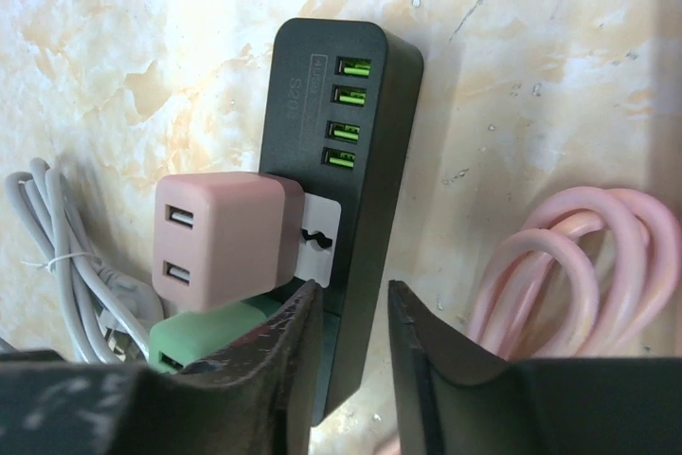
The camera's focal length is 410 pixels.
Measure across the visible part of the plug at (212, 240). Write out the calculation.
Real size ≈ 4.8 cm
Endpoints: (154, 239), (298, 243)
Size in the image = sqrt((298 - 154)^2 + (243 - 239)^2) = 144 px
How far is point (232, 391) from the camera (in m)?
0.043
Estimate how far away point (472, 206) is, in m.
0.156
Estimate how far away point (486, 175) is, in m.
0.152
